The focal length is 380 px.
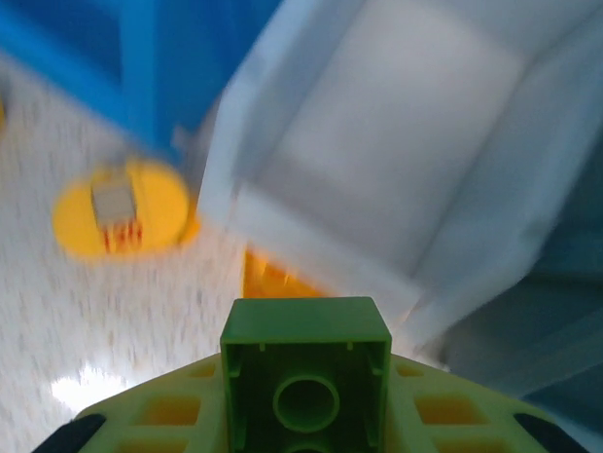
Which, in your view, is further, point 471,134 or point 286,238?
point 471,134

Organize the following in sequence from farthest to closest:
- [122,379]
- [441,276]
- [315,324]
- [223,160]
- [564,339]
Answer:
[122,379] → [441,276] → [223,160] → [564,339] → [315,324]

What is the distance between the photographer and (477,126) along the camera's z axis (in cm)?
21.2

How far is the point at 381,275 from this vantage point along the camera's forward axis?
6.42 inches

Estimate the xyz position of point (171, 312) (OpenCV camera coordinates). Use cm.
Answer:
(-6.9, 4.6, 20.1)

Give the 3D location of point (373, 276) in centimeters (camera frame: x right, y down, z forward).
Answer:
(3.1, 2.1, 16.3)

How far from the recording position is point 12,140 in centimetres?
20.6

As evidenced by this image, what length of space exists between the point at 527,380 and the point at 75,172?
227mm

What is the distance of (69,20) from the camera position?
210 mm

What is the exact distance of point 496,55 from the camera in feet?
0.708

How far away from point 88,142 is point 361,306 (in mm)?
189

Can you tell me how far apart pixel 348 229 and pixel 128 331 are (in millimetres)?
129

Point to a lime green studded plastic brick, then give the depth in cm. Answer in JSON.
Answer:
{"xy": [305, 357], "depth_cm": 7.4}

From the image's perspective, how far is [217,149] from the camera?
0.146 meters

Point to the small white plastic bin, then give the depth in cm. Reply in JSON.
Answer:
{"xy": [407, 160], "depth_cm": 21.0}

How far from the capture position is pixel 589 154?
134 mm

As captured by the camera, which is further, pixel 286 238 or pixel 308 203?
pixel 308 203

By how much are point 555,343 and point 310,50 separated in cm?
14.4

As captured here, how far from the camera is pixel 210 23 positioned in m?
0.143
